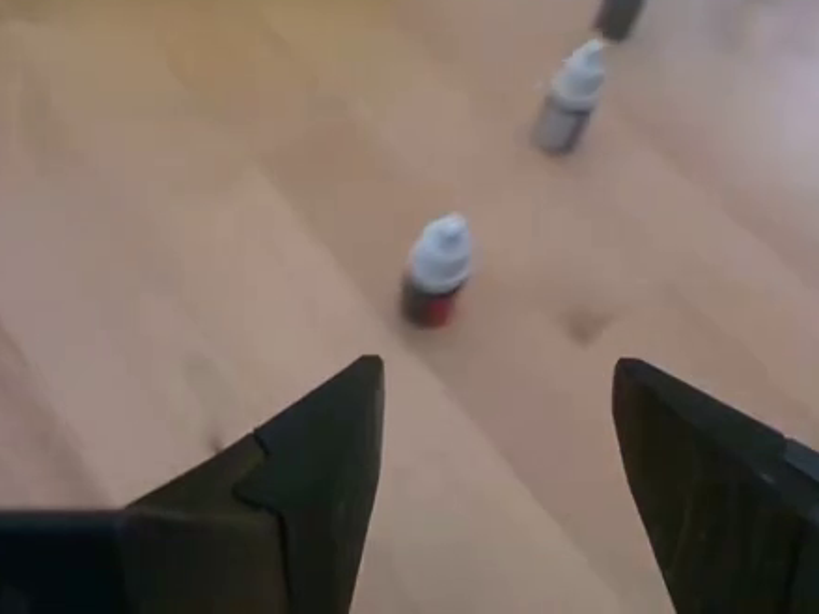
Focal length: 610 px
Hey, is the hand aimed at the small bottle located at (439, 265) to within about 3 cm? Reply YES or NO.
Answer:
YES.
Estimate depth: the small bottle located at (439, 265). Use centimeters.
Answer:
17.2
